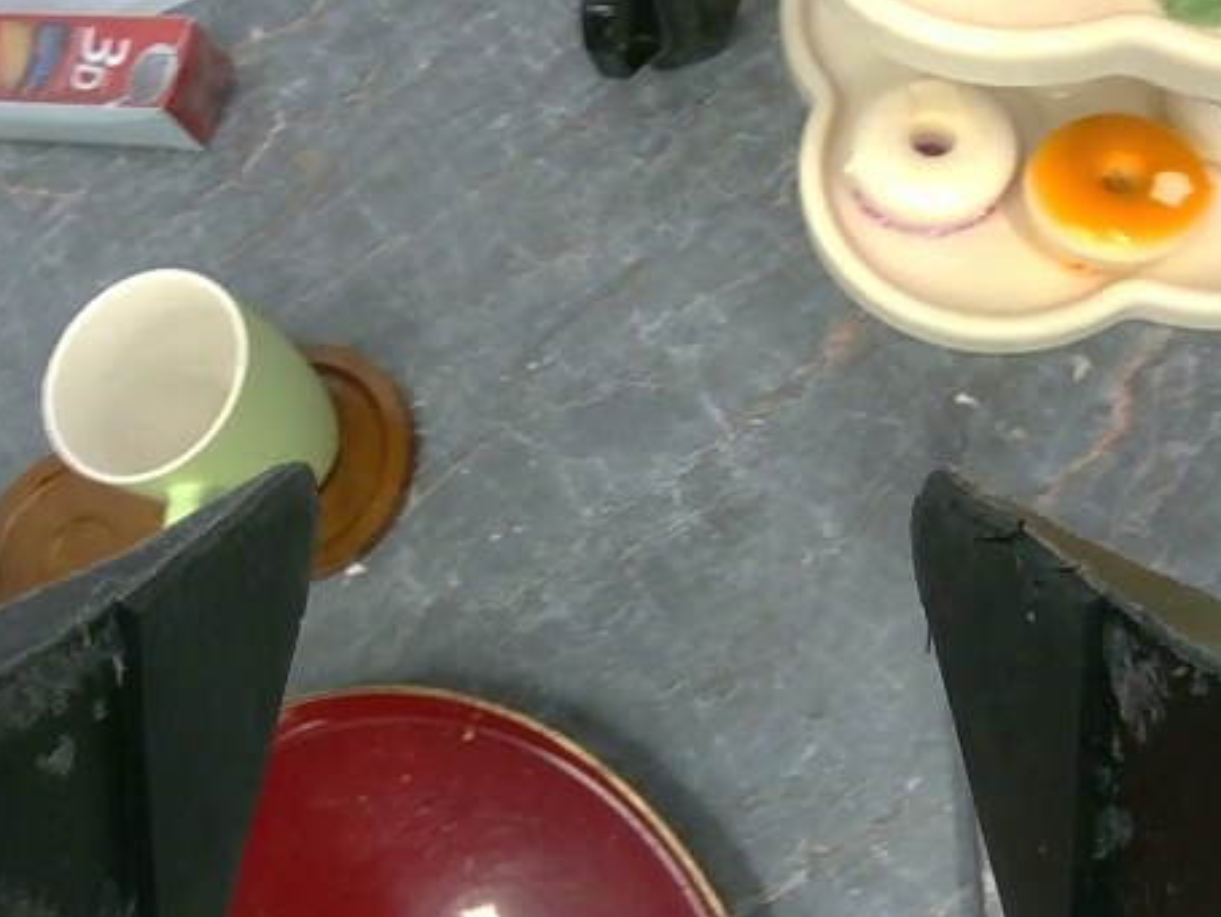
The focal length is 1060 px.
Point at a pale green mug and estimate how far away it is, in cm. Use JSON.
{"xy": [178, 393], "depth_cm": 43.0}
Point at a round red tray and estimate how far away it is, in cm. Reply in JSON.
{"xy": [447, 861], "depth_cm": 40.3}
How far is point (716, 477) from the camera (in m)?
0.439
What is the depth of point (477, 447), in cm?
46.5
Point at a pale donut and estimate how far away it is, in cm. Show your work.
Position in the image: (931, 165)
Endpoints: (850, 140), (1013, 175)
Size in the image = √((1013 − 850)² + (175 − 140)²) = 167 px
True size ≈ 6.7 cm
Depth = focal length × true size / size in the image = 1060 × 6.7 / 167 = 42.5 cm
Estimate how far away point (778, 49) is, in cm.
50.5
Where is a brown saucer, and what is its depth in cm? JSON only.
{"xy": [52, 525], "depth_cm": 48.3}
